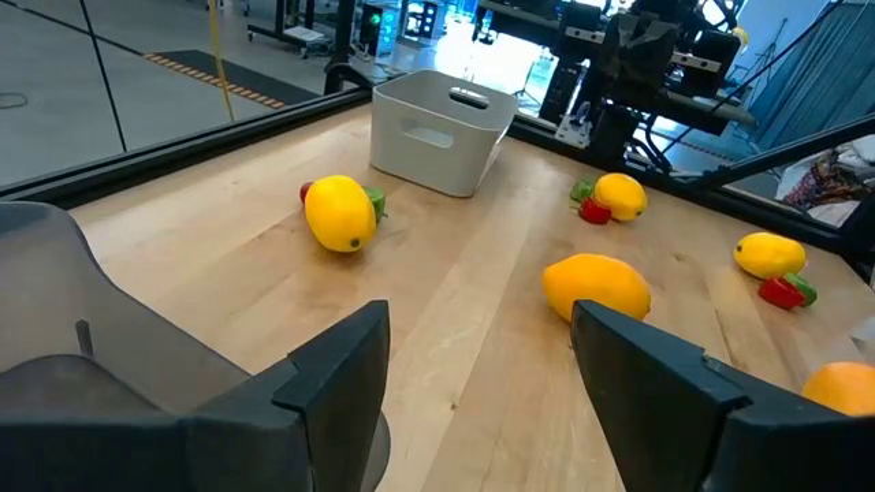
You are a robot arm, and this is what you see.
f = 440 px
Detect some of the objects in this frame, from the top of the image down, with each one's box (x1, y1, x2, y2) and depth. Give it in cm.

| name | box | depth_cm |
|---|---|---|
| white plastic basket | [371, 70, 517, 197] | 44.1 |
| yellow lemon | [593, 174, 647, 221] | 51.9 |
| yellow lemon | [305, 175, 376, 253] | 32.1 |
| red strawberry | [578, 197, 611, 224] | 50.6 |
| yellow lemon | [733, 232, 805, 279] | 47.9 |
| yellow lemon | [543, 254, 651, 323] | 31.3 |
| red strawberry | [757, 277, 805, 310] | 44.8 |
| orange fruit | [803, 362, 875, 415] | 28.3 |

